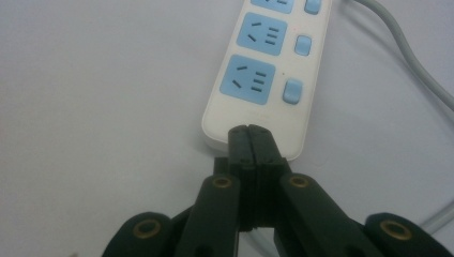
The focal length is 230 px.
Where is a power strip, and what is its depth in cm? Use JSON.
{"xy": [262, 93], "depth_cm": 16.4}
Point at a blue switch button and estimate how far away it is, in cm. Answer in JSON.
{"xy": [293, 85], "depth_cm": 16.6}
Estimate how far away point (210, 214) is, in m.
0.06
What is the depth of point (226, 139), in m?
0.15
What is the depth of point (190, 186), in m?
0.17
